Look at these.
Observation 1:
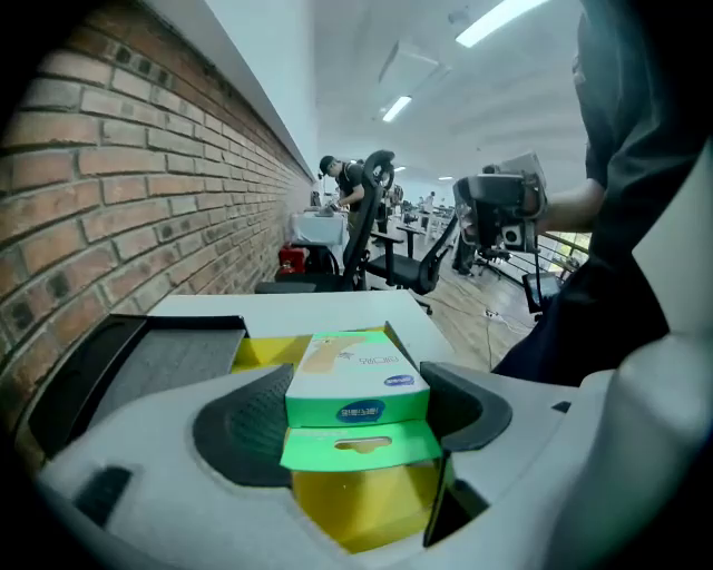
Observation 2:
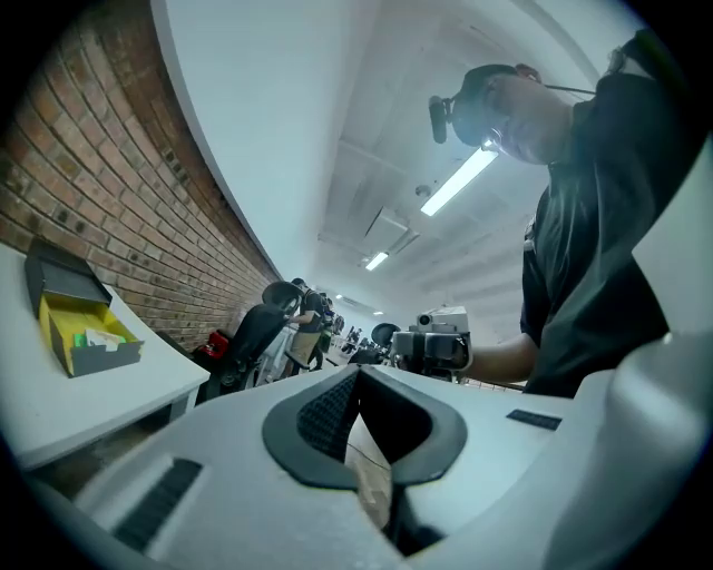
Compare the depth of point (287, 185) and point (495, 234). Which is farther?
point (495, 234)
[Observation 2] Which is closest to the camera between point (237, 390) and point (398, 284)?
point (237, 390)
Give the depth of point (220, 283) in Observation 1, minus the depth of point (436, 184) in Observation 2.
-59 inches
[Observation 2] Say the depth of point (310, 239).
128 inches
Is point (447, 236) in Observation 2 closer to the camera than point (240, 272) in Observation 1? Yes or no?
no
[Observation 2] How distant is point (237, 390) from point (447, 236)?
151 inches
